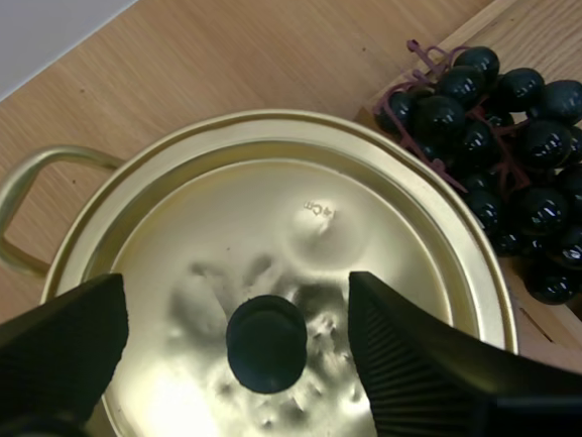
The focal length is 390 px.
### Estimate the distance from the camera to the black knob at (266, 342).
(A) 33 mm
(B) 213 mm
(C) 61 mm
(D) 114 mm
(D) 114 mm

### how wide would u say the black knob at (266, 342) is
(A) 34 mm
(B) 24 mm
(B) 24 mm

